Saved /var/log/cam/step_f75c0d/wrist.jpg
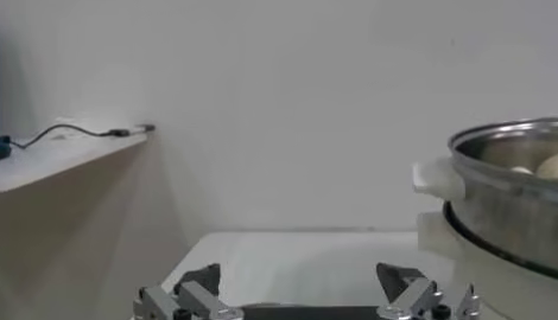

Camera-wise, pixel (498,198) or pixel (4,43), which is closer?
pixel (498,198)

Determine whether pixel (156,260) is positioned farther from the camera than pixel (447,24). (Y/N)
Y.

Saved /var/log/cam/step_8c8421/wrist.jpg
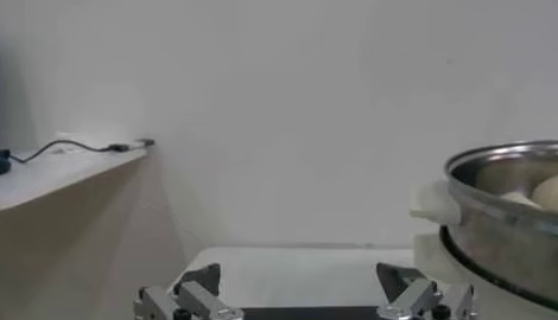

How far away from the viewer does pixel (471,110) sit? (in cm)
63.7

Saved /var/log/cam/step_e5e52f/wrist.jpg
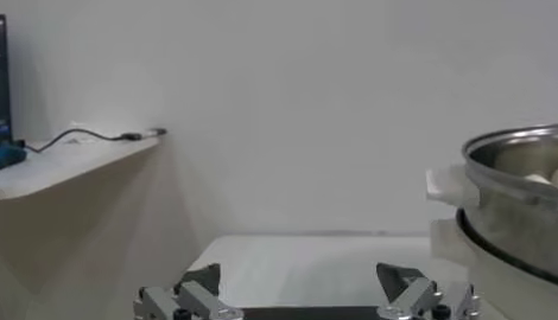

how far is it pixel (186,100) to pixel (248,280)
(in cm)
36.5

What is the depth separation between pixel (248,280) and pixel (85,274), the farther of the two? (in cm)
32.3

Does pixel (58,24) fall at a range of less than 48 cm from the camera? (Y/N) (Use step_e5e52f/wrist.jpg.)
N.

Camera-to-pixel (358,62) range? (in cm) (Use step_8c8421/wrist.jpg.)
66.1

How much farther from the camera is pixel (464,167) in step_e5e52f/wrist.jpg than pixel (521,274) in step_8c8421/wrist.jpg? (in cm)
8.5

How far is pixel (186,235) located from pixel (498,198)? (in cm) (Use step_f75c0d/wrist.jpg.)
65.0

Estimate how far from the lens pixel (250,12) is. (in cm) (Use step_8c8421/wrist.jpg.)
68.4

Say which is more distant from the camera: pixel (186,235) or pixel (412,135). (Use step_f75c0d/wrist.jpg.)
pixel (186,235)

